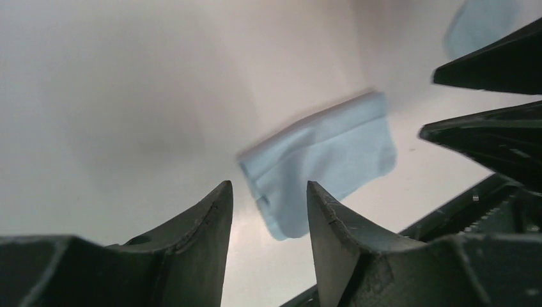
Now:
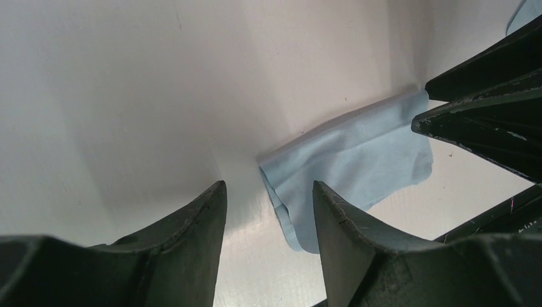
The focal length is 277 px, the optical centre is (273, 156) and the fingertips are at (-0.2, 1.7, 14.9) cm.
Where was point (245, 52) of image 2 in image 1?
[222, 64]
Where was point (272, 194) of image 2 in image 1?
[253, 187]
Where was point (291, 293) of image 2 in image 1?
[277, 282]
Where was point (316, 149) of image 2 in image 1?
[290, 145]
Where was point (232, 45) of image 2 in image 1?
[210, 59]
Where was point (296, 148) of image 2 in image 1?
[271, 144]
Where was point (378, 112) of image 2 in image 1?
[342, 112]
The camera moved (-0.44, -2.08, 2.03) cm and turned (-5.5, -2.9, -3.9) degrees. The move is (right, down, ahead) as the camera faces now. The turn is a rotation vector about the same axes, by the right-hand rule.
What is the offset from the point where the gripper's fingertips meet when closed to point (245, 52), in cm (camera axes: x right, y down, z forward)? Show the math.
In image 1: (222, 64)
Lens distortion: small
Without the rotation = (222, 64) rotated by (5.5, 2.9, 3.9) degrees = (242, 31)
Shift in y = 31 − 52 = -21 px
Pixels from centre = 31 − 156 = -125 px
Depth = (focal length × move down − pixels from centre × move ahead) / shift = (277 × (-2.08) − (-125) × 2.03) / (-21) = (-576.16 − (-253.75)) / (-21) = -322.41 / (-21) = 15.4 cm
Right of the camera = (x − centre x) × depth / focal length = (245 − 273) × 15.4 / 277 = -1.6 cm
Down from the camera = (y − centre y) × depth / focal length = (52 − 156) × 15.4 / 277 = -5.8 cm
From the fingertips = (right, down, depth) − fingertips = (-1.6, -5.8, 15.4) − (-0.2, 1.7, 14.9) = (-1.4, -7.5, 0.5) cm
If I closed now, would that point be between the fingertips? no
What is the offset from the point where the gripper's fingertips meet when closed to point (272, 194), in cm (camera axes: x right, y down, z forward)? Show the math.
In image 1: (253, 187)
Lens distortion: small
Without the rotation = (253, 187) rotated by (5.5, 2.9, 3.9) degrees = (266, 159)
Shift in y = 159 − 194 = -35 px
Pixels from centre = 159 − 156 = 3 px
Depth = (focal length × move down − pixels from centre × move ahead) / shift = (277 × (-2.08) − 3 × 2.03) / (-35) = (-576.16 − 6.09) / (-35) = -582.25 / (-35) = 16.6 cm
Right of the camera = (x − centre x) × depth / focal length = (272 − 273) × 16.6 / 277 = -0.1 cm
Down from the camera = (y − centre y) × depth / focal length = (194 − 156) × 16.6 / 277 = 2.3 cm
From the fingertips = (right, down, depth) − fingertips = (-0.1, 2.3, 16.6) − (-0.2, 1.7, 14.9) = (0.1, 0.6, 1.7) cm
If I closed now, would that point be between the fingertips? maybe
